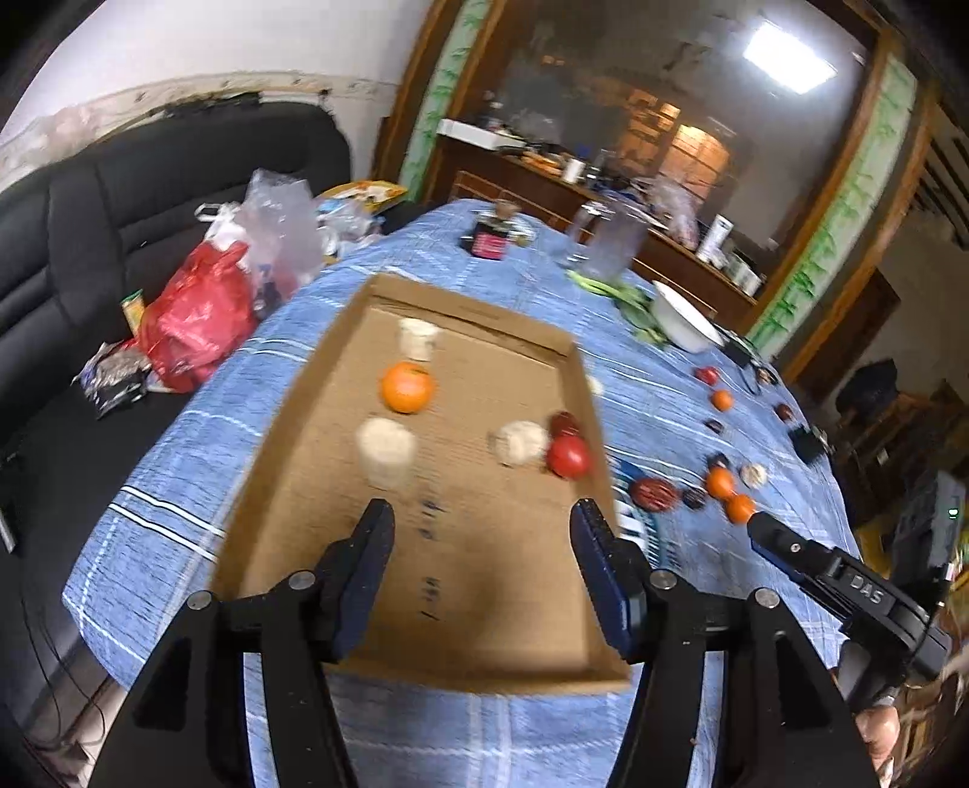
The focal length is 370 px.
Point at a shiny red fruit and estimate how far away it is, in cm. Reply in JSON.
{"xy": [567, 458], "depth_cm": 25.8}
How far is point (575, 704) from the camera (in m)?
0.157
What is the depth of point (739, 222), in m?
0.937
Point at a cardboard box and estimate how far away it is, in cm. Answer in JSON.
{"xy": [482, 600], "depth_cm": 18.7}
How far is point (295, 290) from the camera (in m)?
0.676
